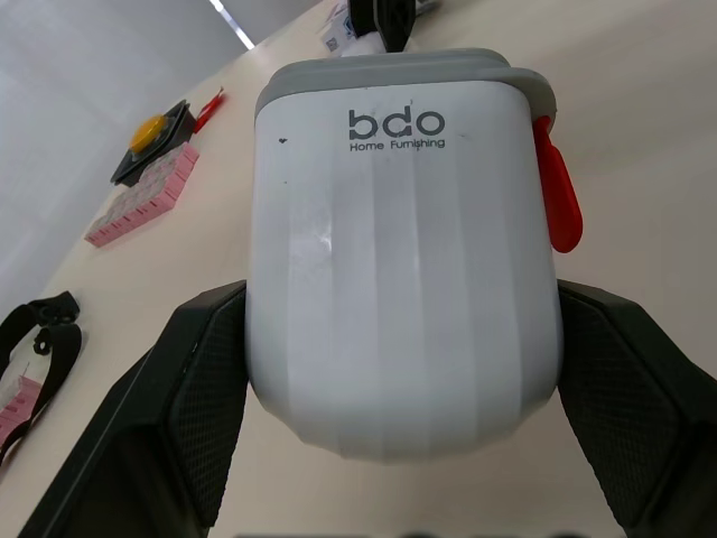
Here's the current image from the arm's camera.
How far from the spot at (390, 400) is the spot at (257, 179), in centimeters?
5.3

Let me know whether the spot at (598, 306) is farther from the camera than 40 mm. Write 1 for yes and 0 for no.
1

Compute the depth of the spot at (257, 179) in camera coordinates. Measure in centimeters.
9.3

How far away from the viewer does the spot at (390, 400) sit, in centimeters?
7.2

